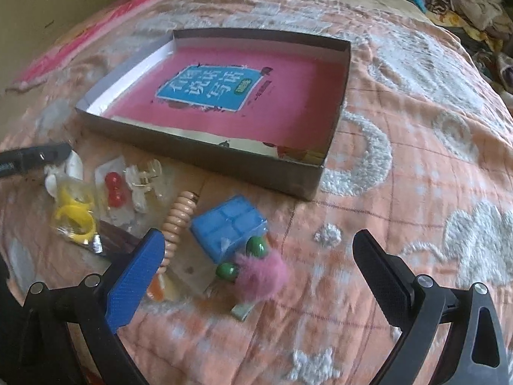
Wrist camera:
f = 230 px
From the camera's view, to reach the pink pompom at [263, 274], which way must the packet at [115, 190] travel horizontally?
Right.

Is the bag at [74, 218] to the left or right of the pink pompom at [263, 274] in the image?
Left.

In image coordinates, is the shallow grey box at [223, 155] located right or left of the bag at [74, 218]?
Right.

where is the blue case at [228, 226] relative to the shallow grey box at [223, 155] in camera left/right, up/down, forward/back terms?
Right 0.6 cm / down 4.4 cm / back 2.4 cm.

Relative to the photo, should the bag at [74, 218] be pushed down or up so it arrives at the shallow grey box at [223, 155]?
Up.

